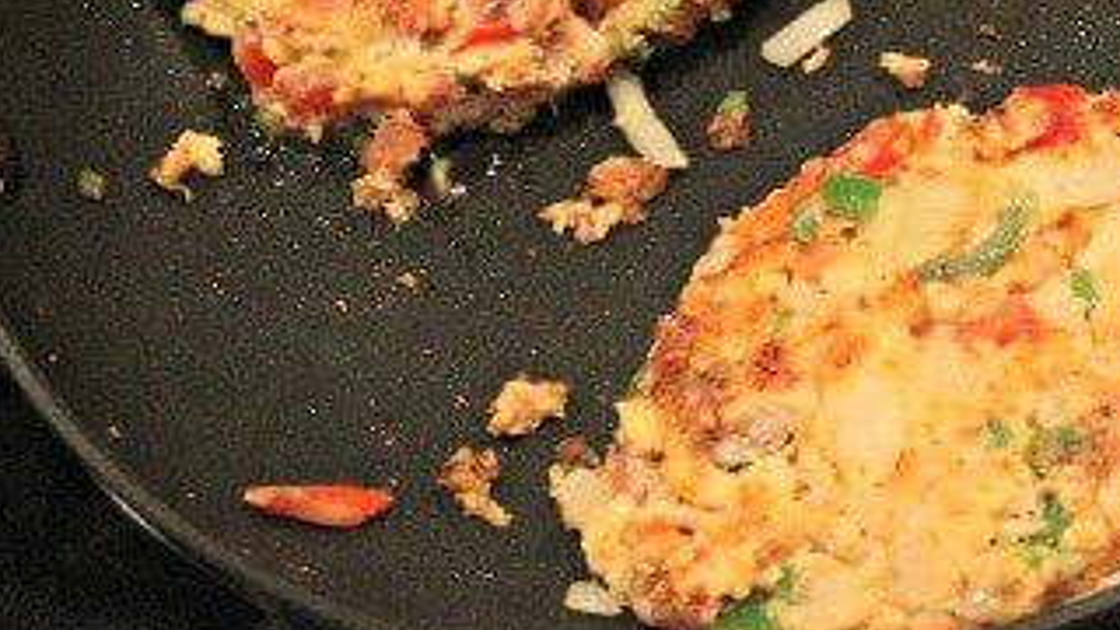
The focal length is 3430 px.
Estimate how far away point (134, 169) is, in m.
0.582
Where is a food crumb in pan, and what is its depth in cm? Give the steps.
Location: (323, 502)
Opposite edges: (243, 498), (390, 505)
Size in pixels = √((390 − 243)² + (505 − 498)²) = 147 px
Physical size ≈ 2.3 cm
Distance = focal length × physical size ÷ size in pixels = 3430 × 2.3 ÷ 147 = 53.7 cm
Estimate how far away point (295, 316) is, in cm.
56.3
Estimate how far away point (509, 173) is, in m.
0.583
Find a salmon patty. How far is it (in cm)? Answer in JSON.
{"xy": [971, 376], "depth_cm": 52.0}
